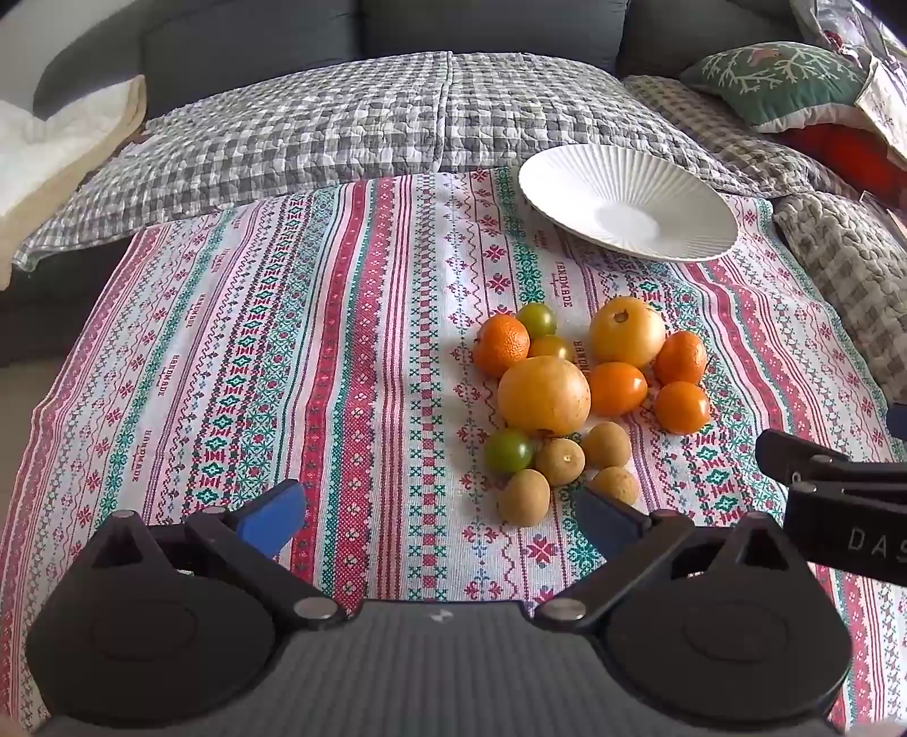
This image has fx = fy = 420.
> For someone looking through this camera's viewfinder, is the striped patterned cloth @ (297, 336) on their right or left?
left
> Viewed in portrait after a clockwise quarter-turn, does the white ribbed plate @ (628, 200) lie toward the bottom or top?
bottom
